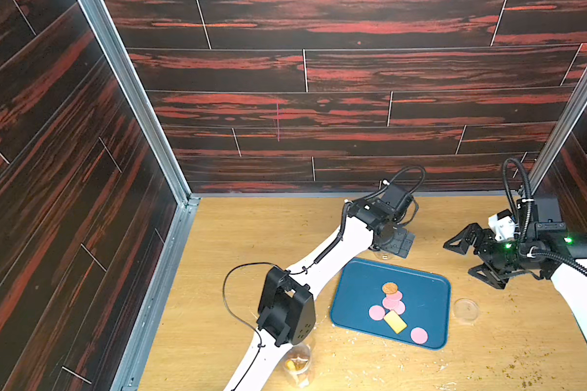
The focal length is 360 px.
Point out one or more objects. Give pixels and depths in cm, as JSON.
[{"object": "clear jar lid", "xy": [466, 311], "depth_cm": 95.6}]
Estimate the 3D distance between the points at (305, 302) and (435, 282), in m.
0.549
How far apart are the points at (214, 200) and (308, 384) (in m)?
0.695
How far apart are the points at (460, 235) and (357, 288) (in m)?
0.355
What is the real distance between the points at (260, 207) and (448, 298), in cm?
66.2
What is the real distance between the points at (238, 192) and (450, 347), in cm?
84.7
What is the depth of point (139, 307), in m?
1.003
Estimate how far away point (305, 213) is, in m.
1.178
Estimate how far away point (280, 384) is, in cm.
84.3
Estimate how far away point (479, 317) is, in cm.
94.0
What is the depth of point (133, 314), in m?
0.969
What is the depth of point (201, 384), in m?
0.831
